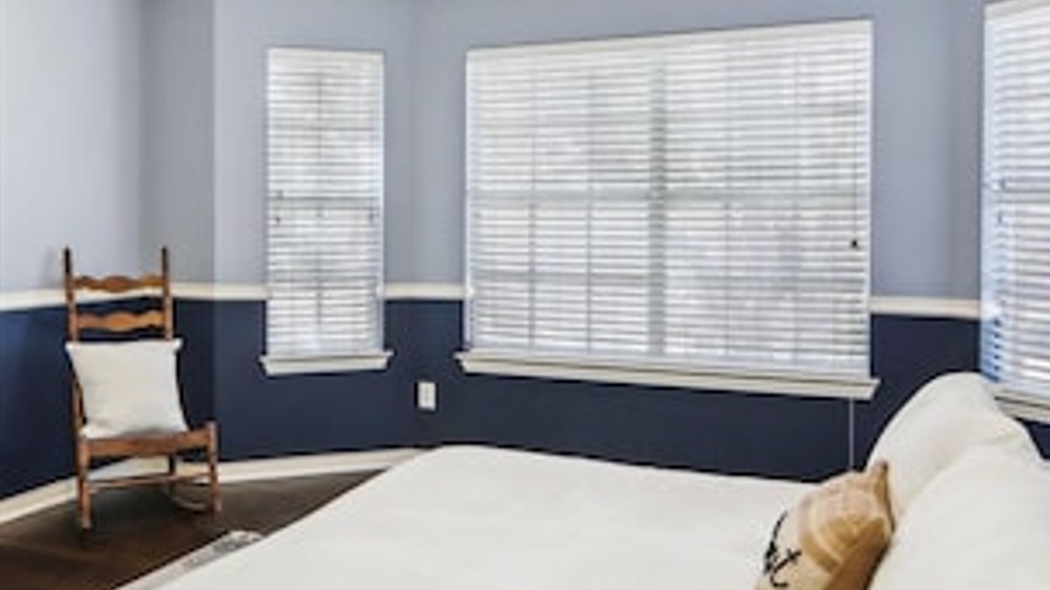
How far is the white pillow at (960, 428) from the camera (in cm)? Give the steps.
Edge pixels: (890, 502), (1033, 440)
Real size ≈ 28.1 cm
Size in pixels = √((1033 − 890)² + (502 − 440)²) = 156 px
Focal length ≈ 1000 px
Depth = focal length × real size ÷ size in pixels = 1000 × 28.1 ÷ 156 = 180.1 cm
